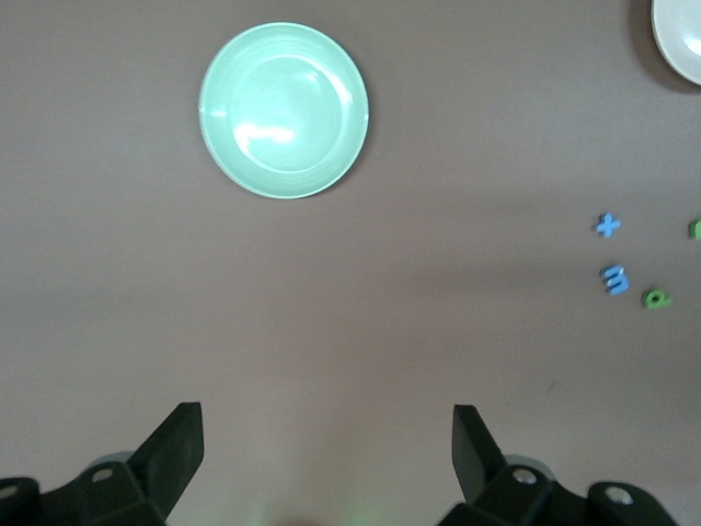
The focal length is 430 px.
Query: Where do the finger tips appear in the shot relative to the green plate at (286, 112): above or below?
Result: below
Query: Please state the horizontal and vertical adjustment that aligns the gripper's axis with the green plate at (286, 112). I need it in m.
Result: left: 0.07 metres; up: 0.22 metres
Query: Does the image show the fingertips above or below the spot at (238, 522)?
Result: above
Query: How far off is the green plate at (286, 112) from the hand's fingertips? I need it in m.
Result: 0.45 metres
